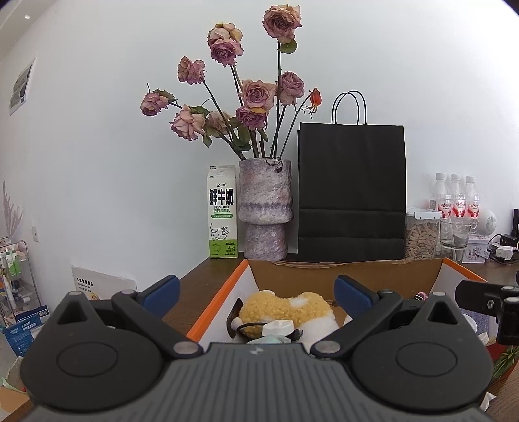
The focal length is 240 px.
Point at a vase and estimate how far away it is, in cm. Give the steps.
Position in the image: (265, 180)
Endpoints: (238, 209), (291, 209)
Apparent span = 291 − 238 = 53 px
Real span ≈ 12.5 cm
Depth = focal length × real span ÷ apparent span = 240 × 12.5 ÷ 53 = 56.6 cm
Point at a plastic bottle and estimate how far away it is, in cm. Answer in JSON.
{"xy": [458, 195], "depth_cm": 51.2}
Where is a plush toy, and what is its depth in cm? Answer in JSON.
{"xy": [312, 315], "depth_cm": 22.7}
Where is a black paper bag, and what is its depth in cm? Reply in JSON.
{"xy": [352, 167], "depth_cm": 51.3}
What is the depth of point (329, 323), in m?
0.217
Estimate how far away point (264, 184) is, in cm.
53.8
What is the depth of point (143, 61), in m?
0.683
